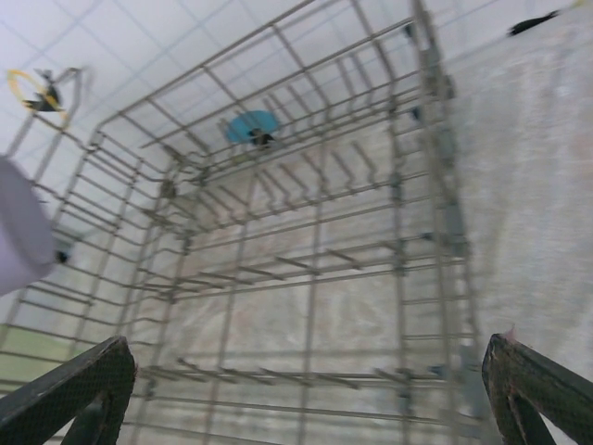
farther from lens, the rack located at (306, 199) or pixel (309, 384):
The rack located at (306, 199).
farther from lens, pixel (457, 260) or pixel (410, 146):
Pixel (410, 146).
farther from lens, pixel (478, 94) or pixel (273, 172):
Pixel (273, 172).
viewer distance to pixel (74, 58):
47.9 cm.
pixel (282, 199) z-depth:
49.7 cm.
